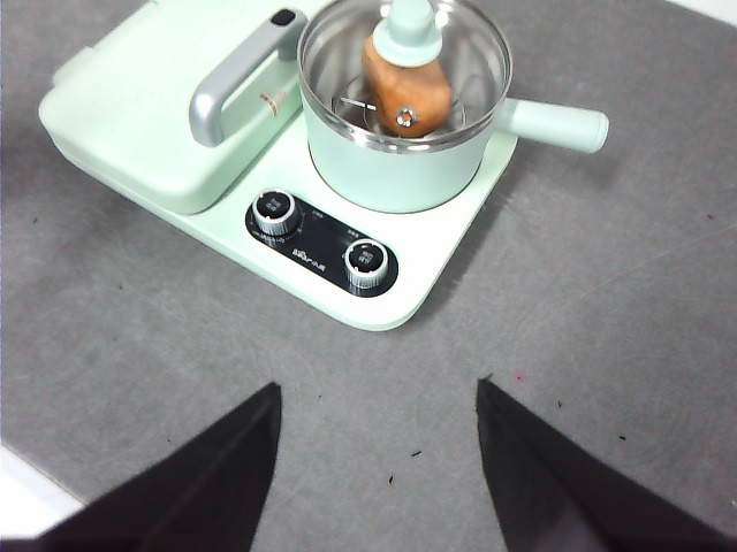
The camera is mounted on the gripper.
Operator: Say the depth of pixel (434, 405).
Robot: Approx. 41.7 cm
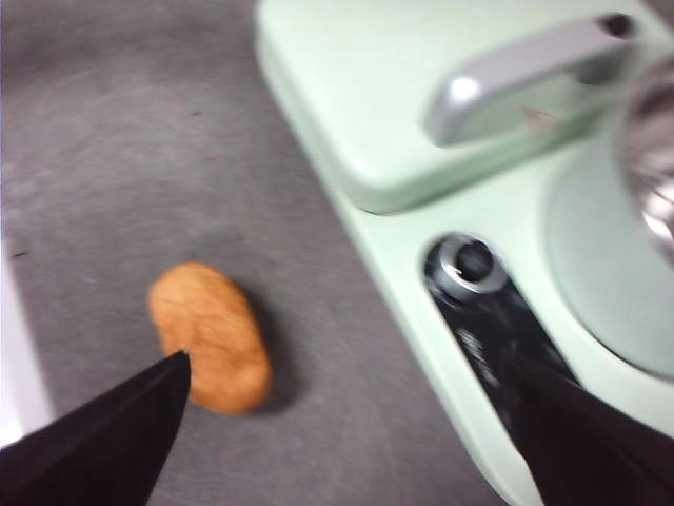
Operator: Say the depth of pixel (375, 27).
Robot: Approx. 29.7 cm
